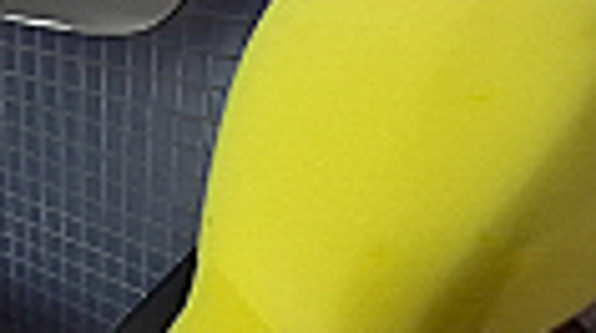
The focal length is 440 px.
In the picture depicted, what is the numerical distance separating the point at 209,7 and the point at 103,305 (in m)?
0.62

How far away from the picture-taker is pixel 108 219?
801mm

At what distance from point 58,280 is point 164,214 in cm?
34.0

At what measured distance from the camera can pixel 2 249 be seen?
3.072 feet

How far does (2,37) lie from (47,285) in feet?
1.67

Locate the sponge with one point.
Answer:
(452, 153)

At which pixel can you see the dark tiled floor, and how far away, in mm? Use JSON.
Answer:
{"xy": [73, 194], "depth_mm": 819}

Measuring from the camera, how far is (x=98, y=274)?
84.4 centimetres

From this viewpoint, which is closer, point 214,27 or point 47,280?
point 214,27

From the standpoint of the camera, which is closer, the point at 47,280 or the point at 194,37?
the point at 194,37

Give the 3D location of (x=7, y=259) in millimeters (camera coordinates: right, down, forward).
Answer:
(-649, 209, 938)

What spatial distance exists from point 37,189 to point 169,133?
35.3cm

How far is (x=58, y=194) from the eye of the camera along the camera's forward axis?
0.83m

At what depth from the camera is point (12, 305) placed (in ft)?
3.18

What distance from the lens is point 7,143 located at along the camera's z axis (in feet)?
2.80

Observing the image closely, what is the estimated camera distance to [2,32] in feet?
2.61

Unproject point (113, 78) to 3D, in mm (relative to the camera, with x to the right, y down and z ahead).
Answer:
(-311, -149, 729)

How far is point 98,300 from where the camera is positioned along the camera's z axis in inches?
33.86
